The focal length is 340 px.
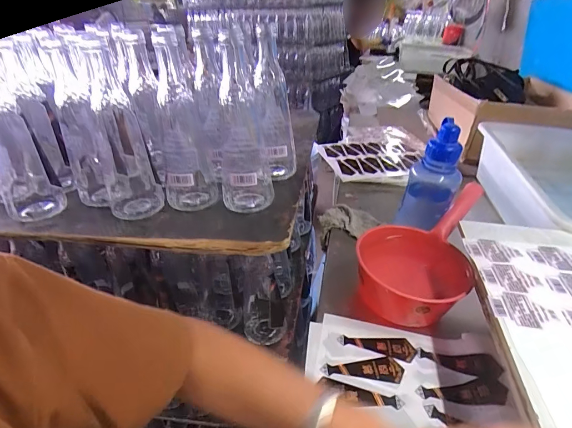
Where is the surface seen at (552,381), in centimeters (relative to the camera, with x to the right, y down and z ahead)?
(25.4, 16.0, 32.8)

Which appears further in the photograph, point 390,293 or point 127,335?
point 390,293

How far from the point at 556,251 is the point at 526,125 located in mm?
700

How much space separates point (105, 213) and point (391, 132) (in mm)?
1209

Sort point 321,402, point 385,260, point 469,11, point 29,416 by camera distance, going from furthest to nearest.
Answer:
point 469,11, point 385,260, point 321,402, point 29,416

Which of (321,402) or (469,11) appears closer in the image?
(321,402)

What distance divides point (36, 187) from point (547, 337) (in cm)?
67.7

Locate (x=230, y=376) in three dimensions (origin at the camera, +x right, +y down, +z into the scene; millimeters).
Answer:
(-47, 140, 295)

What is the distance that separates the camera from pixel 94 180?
0.472 m

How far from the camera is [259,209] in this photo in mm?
451

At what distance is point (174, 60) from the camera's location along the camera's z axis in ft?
1.311

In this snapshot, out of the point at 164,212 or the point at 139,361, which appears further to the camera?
the point at 164,212

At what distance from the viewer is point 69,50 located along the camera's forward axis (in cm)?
38.0

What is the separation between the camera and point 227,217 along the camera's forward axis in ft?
1.446

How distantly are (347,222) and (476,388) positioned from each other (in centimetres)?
38.3

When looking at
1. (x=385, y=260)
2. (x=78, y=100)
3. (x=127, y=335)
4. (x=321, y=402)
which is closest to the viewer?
(x=127, y=335)

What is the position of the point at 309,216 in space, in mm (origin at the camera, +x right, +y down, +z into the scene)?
(55, 6, 801)

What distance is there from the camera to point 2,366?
16.8 cm

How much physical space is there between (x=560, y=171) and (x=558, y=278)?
0.673 m

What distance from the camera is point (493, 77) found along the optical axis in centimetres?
140.9

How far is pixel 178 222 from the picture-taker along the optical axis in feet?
1.455

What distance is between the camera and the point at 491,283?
445 mm

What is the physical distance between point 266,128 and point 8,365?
389mm
